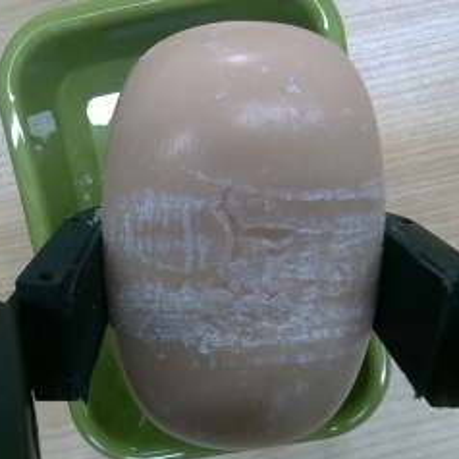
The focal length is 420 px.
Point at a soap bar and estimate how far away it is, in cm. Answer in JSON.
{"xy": [242, 188], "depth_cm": 6.5}
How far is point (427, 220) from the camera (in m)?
0.146
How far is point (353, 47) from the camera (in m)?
0.140
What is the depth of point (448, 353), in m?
0.067
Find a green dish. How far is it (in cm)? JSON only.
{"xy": [72, 53], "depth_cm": 12.0}
